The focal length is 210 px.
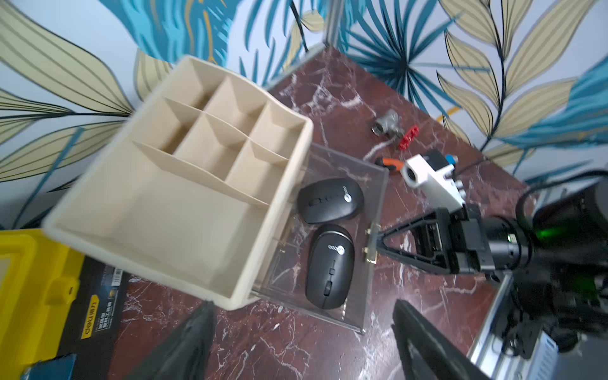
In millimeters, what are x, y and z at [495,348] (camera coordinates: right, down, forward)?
(368, 287, 406)

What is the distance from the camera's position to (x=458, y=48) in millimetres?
509

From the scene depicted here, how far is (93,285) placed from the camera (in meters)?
0.320

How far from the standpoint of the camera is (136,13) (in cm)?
32.7

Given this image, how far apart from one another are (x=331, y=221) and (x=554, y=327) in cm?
47.0

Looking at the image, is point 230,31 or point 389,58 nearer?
point 230,31

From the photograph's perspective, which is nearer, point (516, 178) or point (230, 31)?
point (230, 31)

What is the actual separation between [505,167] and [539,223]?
1.755ft

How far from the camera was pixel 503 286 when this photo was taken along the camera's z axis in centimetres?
45.0

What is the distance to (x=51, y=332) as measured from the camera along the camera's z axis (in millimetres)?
252

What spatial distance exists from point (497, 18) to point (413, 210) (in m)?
0.404

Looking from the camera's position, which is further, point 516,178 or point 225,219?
point 516,178

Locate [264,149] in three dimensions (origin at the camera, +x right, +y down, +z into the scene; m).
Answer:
(-0.043, -0.041, 0.236)

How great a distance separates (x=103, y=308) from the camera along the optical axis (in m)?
0.339

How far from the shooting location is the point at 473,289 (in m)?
0.444

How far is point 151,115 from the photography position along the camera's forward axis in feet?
0.716

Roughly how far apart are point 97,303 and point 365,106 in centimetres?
68.8
